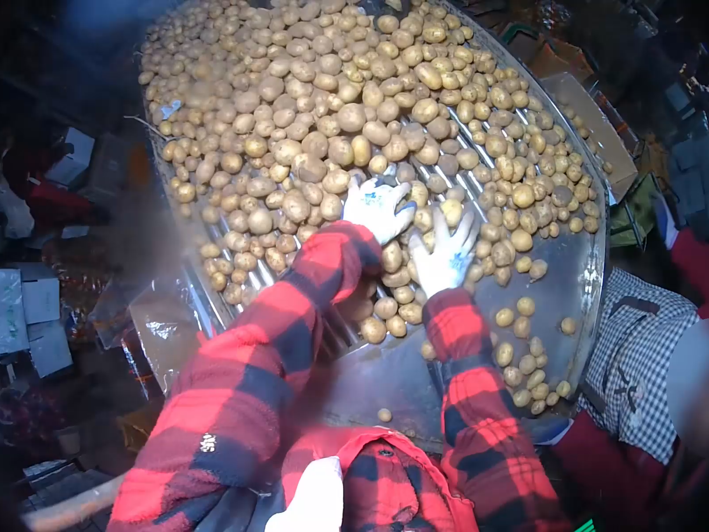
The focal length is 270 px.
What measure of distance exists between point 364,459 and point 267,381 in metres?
0.12

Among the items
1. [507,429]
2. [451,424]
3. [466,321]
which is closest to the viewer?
[507,429]

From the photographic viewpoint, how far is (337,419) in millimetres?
532

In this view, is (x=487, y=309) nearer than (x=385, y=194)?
No

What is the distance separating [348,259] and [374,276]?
17.7 cm

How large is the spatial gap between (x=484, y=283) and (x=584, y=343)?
1.132 feet

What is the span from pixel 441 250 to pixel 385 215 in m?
0.11

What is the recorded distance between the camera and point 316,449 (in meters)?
0.23

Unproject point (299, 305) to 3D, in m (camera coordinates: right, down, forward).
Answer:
(-0.062, 0.045, 0.301)

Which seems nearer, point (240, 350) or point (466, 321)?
point (240, 350)

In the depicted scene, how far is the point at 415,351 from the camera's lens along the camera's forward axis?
0.54 meters

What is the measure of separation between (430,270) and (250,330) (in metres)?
0.30

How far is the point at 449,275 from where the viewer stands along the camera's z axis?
0.43 meters

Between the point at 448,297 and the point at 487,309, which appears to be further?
the point at 487,309

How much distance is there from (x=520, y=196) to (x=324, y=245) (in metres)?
0.41

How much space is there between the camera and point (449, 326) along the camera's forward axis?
0.37m

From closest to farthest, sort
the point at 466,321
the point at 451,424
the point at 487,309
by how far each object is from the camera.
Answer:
the point at 451,424, the point at 466,321, the point at 487,309

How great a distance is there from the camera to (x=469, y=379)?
312 millimetres

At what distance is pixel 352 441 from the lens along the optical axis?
0.729 ft

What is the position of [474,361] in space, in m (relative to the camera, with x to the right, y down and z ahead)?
(0.164, 0.130, 0.330)

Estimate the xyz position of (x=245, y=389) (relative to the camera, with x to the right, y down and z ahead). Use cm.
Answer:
(-9.0, 10.3, 19.8)

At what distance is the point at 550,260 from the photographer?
20.22 inches

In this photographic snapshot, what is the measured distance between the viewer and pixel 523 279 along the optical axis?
20.46 inches
